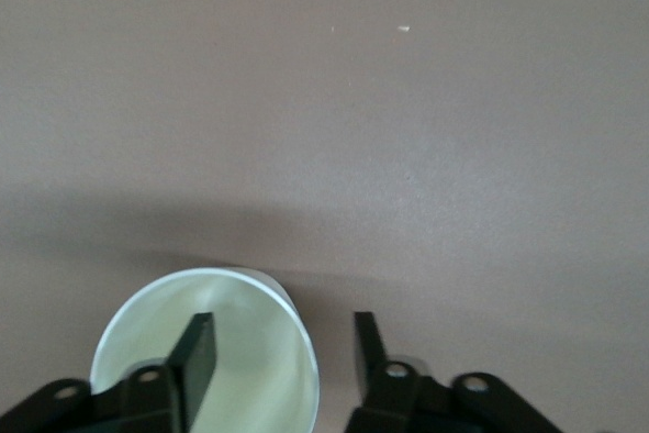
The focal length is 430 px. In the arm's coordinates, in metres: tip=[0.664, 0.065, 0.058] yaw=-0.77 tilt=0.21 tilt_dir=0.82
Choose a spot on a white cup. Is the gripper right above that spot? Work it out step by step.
White cup: at (263, 389)
Spot straight below the gripper: (289, 303)
Error right in the picture ≈ -0.014 m
Error up in the picture ≈ -0.040 m
Picture right, in the arm's axes = (cos(yaw), sin(yaw)) = (cos(-0.77), sin(-0.77)) = (0.718, -0.696)
Picture up, in the arm's axes = (-sin(yaw), cos(yaw)) = (0.696, 0.718)
Move = error right × picture right + error up × picture up = -0.014 × (0.718, -0.696) + (-0.040) × (0.696, 0.718) = (-0.038, -0.019) m
Goal = tip + move = (0.664, 0.065) + (-0.038, -0.019) = (0.626, 0.046) m
Distance to move = √((-0.038)² + (-0.019)²) = 0.042 m
Lined up (within 0.02 m)? 0.042 ≥ 0.02, so no
